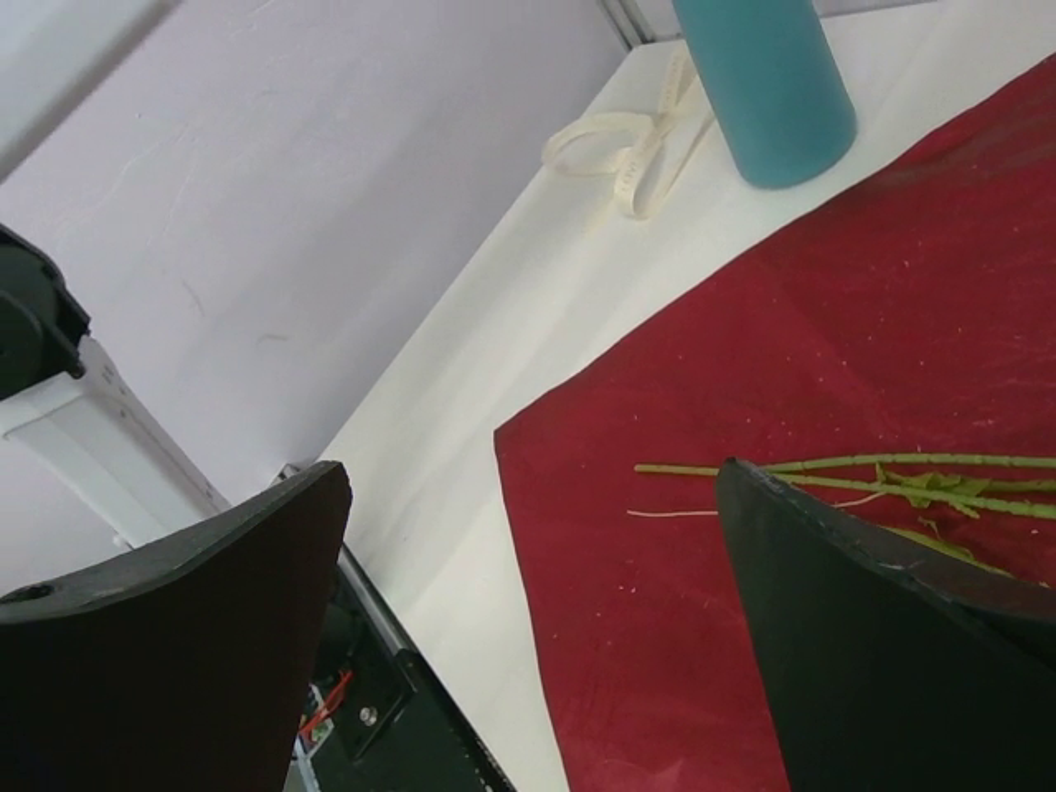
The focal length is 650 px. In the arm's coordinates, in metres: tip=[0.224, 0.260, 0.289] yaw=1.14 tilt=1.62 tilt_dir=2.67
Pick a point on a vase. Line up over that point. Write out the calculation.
Vase: at (768, 84)
Where the gripper would land: (862, 738)
Error right in the picture ≈ 0.100 m, ignoring height (the point only appears left of the landing spot because of the viewpoint)
Error up in the picture ≈ 0.398 m
Picture right, in the arm's axes = (cos(yaw), sin(yaw)) = (cos(1.14), sin(1.14)) = (0.418, 0.909)
Picture up, in the arm's axes = (-sin(yaw), cos(yaw)) = (-0.909, 0.418)
Move = error right × picture right + error up × picture up = 0.100 × (0.418, 0.909) + 0.398 × (-0.909, 0.418) = (-0.320, 0.257) m
Goal = tip + move = (0.224, 0.260) + (-0.320, 0.257) = (-0.096, 0.517) m
Distance to move = √((-0.320)² + 0.257²) = 0.410 m
Lined up to begin with (within 0.02 m)? 0.410 ≥ 0.02, so no
